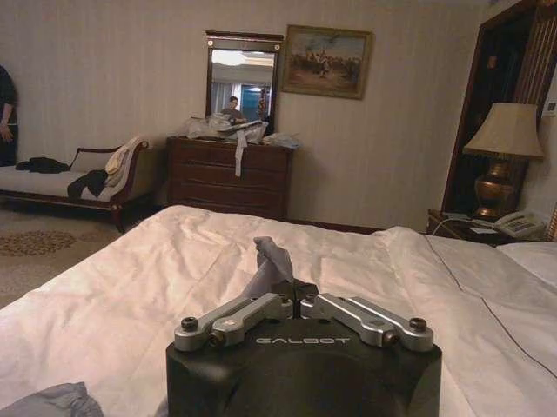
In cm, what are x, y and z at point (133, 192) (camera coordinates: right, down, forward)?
(-130.3, -17.1, 314.3)

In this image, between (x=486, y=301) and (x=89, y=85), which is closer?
(x=486, y=301)

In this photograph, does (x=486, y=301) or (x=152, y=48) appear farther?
(x=152, y=48)

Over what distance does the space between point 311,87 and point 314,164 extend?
78.3 cm

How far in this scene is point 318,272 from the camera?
1.194 metres

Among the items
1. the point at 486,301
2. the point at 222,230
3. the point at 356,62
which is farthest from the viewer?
the point at 356,62

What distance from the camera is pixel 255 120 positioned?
350.8 centimetres

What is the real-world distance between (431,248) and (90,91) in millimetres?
3751

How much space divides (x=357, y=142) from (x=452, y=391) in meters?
3.095

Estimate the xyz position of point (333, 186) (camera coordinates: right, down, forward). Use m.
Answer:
(0.635, -0.264, 3.655)

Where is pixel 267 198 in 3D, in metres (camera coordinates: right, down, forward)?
(-0.064, -0.117, 3.210)

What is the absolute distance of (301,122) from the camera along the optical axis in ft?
11.557

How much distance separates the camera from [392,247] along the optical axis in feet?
4.994

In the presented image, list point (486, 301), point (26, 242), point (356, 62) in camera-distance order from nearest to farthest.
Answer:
point (486, 301)
point (26, 242)
point (356, 62)

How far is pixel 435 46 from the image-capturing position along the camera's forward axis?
10.602 feet

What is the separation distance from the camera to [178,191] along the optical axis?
3286 millimetres

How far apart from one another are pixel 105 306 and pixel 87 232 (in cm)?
258.6

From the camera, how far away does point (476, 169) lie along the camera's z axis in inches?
123.95

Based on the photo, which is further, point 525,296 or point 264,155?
point 264,155

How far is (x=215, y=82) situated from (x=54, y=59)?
178.0cm

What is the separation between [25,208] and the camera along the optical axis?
3577 millimetres

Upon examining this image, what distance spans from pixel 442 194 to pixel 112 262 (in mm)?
3392

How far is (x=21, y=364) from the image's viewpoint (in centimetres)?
64.6
